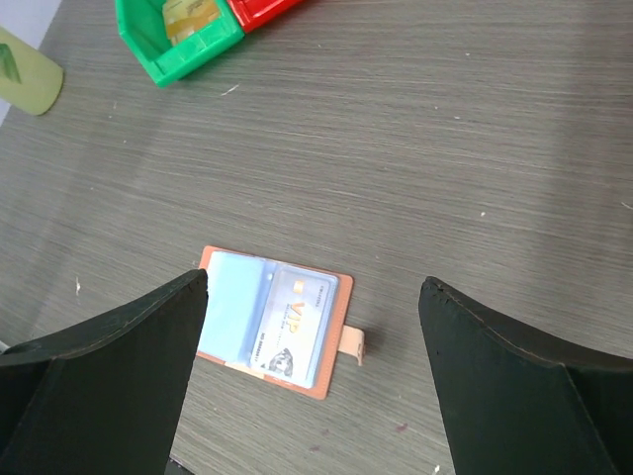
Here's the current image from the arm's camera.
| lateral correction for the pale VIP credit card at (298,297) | Left by 1.5 cm. |
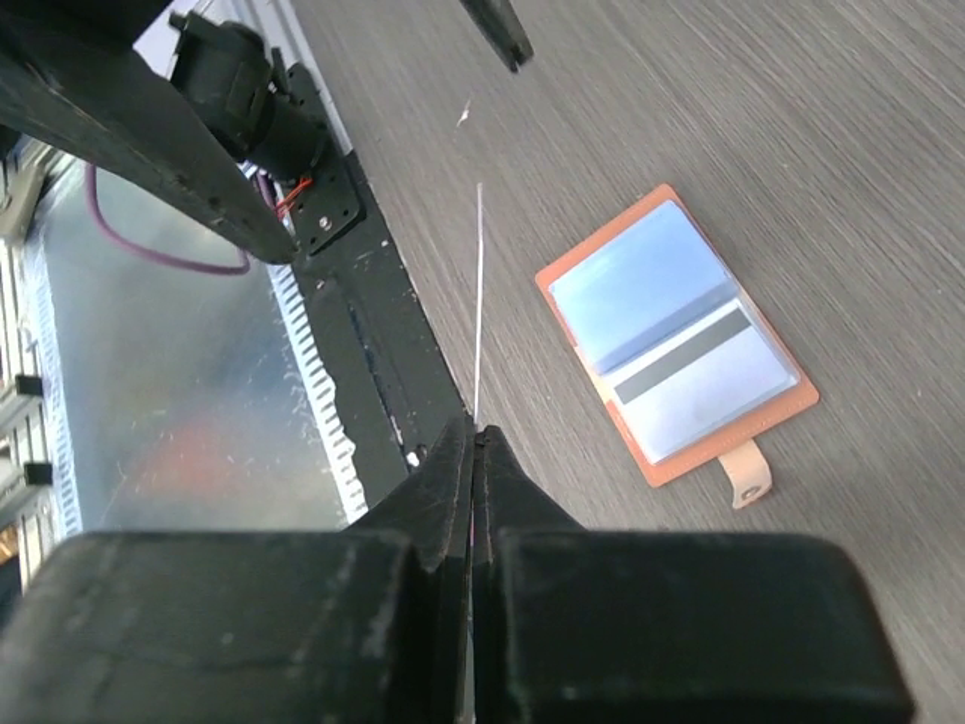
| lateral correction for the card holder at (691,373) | Right by 12.2 cm. |
